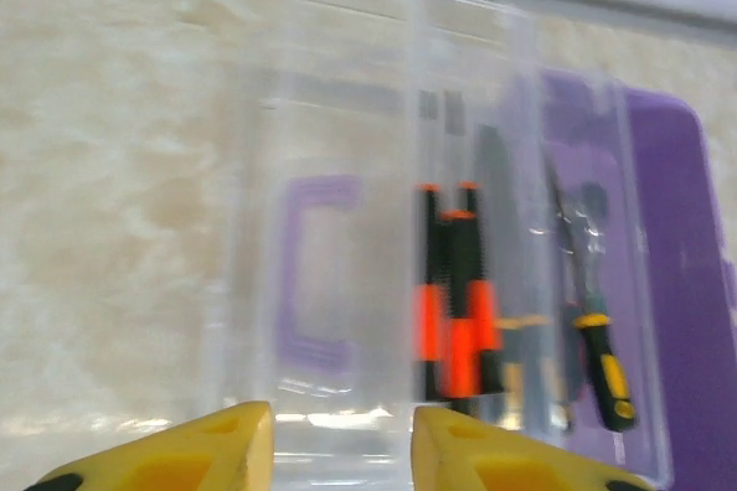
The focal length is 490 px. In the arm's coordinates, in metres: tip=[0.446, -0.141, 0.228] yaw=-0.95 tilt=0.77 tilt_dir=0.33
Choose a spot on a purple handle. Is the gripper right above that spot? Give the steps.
Purple handle: pixel (317, 275)
Spot straight below the gripper: (245, 401)
Gap right in the picture ≈ 0.041 m
Gap up in the picture ≈ 0.079 m
Picture right, in the arm's axes = (cos(yaw), sin(yaw)) = (cos(-0.95), sin(-0.95)) = (0.582, -0.813)
Picture up, in the arm's axes = (-sin(yaw), cos(yaw)) = (0.813, 0.582)
Move = gap right * picture right + gap up * picture up = 0.041 * (0.582, -0.813) + 0.079 * (0.813, 0.582) = (0.088, 0.013) m
Goal = tip + move = (0.446, -0.141) + (0.088, 0.013) = (0.534, -0.128) m
Length of the move = sqrt(0.088^2 + 0.013^2) = 0.089 m
Lined up (within 0.02 m)? 0.089 >= 0.02, so no
